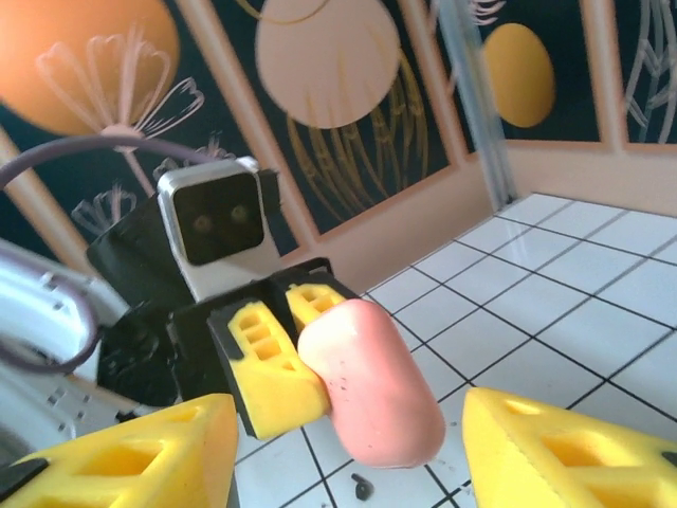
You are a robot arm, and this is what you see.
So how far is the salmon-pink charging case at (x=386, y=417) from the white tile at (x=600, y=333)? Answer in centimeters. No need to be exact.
45 cm
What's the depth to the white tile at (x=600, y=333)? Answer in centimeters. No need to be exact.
48 cm
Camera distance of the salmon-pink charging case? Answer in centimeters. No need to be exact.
13 cm
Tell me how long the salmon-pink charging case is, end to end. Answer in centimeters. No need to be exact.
6 cm
